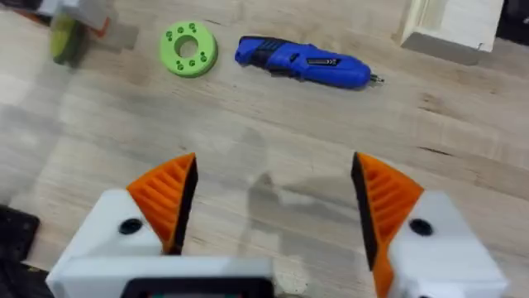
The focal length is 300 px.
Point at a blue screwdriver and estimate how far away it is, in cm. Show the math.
Pixel: (291, 59)
Opposite edges: (307, 80), (313, 45)
Size in the image = √((313 - 307)² + (80 - 45)²) = 36 px
True size ≈ 5.0 cm
Distance from the camera = focal length · true size / size in the image = 300 · 5.0 / 36 = 41.7 cm
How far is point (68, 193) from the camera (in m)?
0.472
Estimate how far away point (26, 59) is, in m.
0.497
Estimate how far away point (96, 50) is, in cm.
49.5
